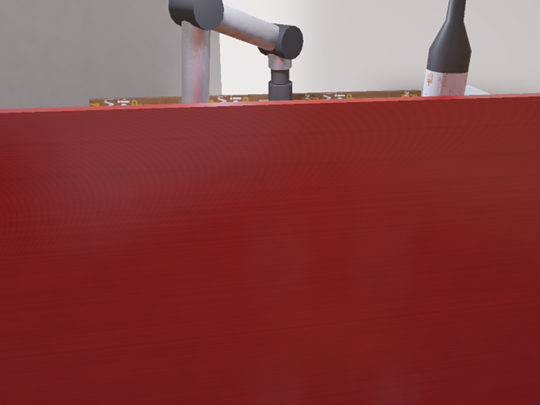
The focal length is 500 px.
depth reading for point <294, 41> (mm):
1333
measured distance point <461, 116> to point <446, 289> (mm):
308
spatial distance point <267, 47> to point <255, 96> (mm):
398
